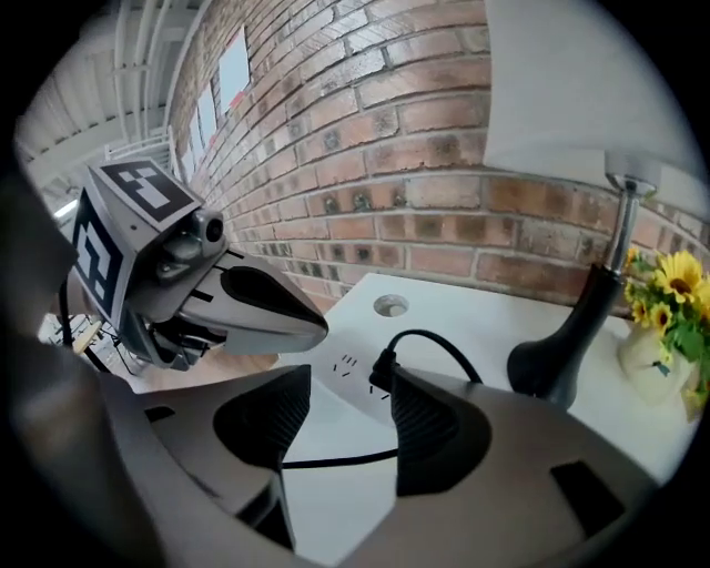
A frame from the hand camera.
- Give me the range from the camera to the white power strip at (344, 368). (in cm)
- That's 15.9 cm.
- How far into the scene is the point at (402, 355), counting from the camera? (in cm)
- Looks like 18.2 cm.
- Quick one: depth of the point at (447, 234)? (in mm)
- Its depth is about 248 mm.
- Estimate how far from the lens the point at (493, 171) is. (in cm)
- Looks like 16.5 cm.
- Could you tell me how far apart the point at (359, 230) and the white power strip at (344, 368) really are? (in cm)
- The distance is about 26.5 cm.
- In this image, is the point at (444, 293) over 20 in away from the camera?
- Nope
